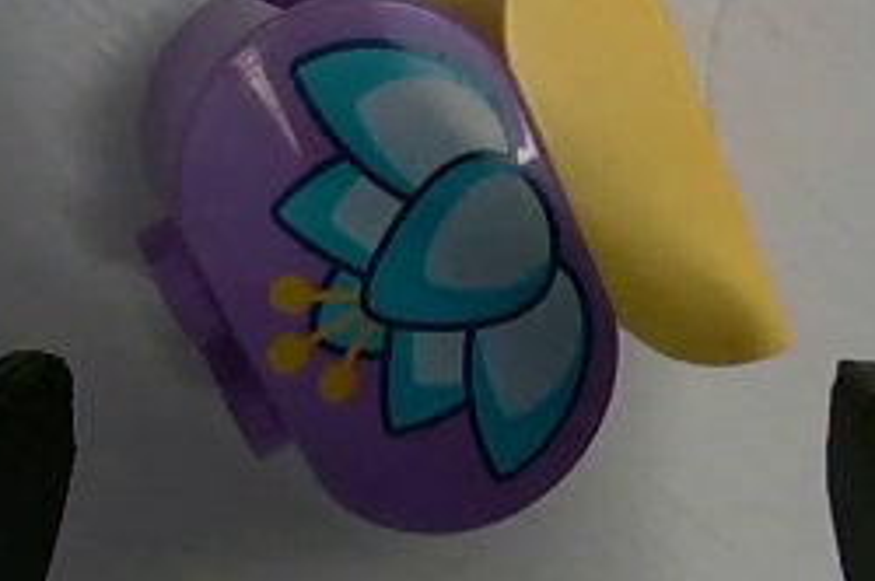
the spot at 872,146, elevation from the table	0.0 inches
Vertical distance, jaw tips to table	1.3 inches
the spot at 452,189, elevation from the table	1.3 inches
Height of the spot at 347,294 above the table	1.3 inches
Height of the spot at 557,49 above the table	1.2 inches
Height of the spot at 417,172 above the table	1.3 inches
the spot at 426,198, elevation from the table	1.3 inches
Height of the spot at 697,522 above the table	0.0 inches
